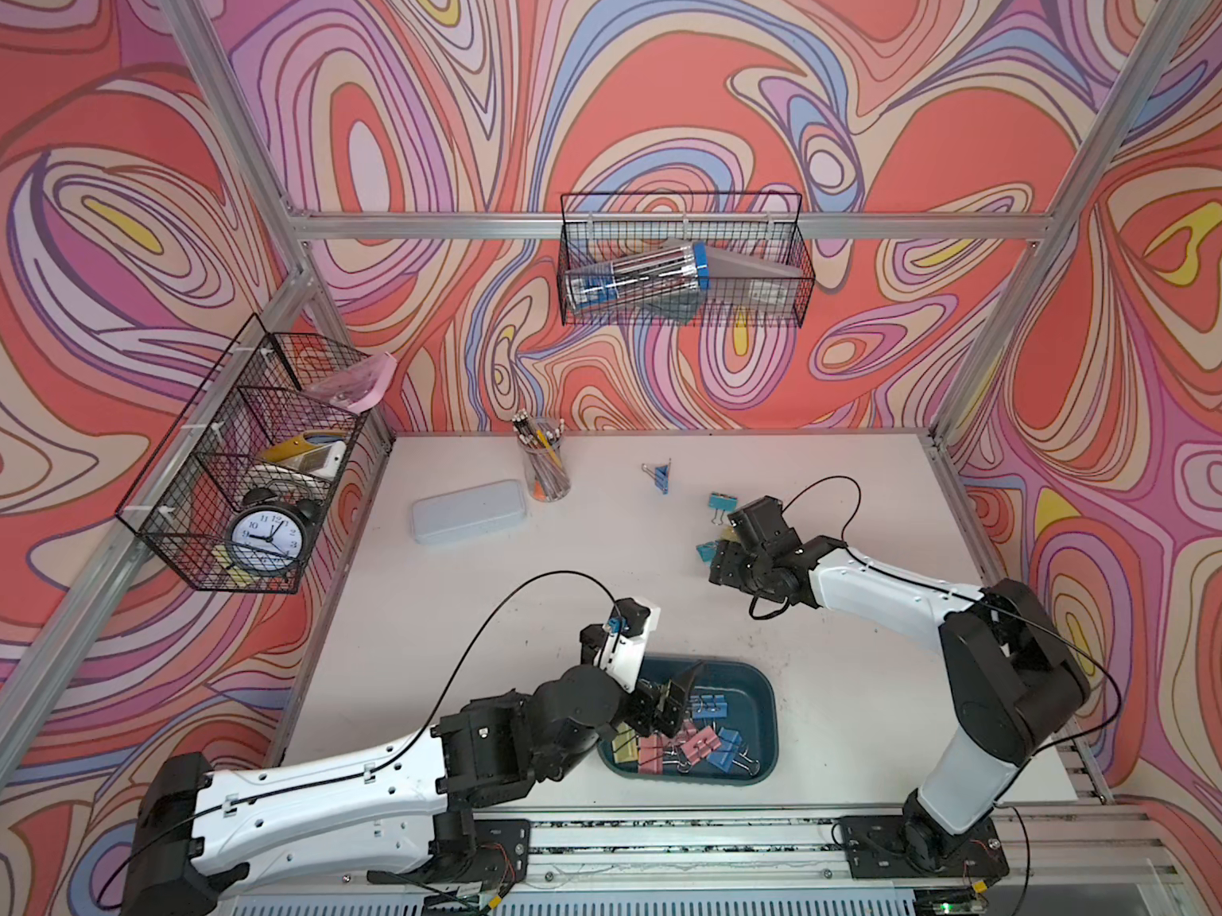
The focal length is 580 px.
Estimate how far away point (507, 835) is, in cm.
75.0
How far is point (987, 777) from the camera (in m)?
0.543
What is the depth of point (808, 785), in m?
0.808
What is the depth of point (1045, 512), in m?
0.973
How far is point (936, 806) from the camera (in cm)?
63.7
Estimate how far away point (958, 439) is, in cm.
122.4
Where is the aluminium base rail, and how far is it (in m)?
(688, 866), 0.742 m
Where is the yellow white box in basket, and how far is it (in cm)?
(320, 452), 75.9 cm
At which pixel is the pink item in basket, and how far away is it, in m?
(357, 386), 0.785 m
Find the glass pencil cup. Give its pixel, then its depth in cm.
(547, 463), 105.4 cm
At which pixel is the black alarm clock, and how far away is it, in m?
(269, 537), 0.690 m
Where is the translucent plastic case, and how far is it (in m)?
(469, 511), 1.086 m
